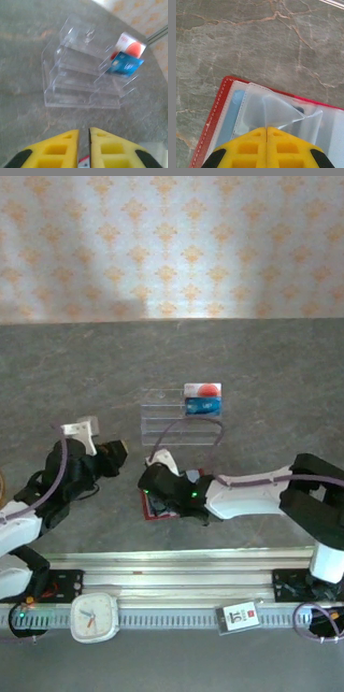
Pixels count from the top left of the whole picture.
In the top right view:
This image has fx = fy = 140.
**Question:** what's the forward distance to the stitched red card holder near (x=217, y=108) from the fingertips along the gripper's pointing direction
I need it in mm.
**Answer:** About 21 millimeters

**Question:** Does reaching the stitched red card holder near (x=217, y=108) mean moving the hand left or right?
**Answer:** Left

